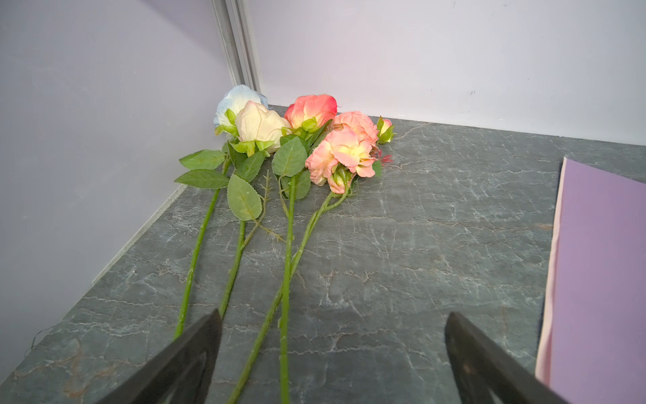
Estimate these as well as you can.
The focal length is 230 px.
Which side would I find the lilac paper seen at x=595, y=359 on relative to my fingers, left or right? Right
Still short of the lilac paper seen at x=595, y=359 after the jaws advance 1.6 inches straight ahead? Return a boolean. False
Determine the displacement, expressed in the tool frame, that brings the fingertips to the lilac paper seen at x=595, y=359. 7.4 inches to the right; 3.0 inches down; 1.2 inches forward
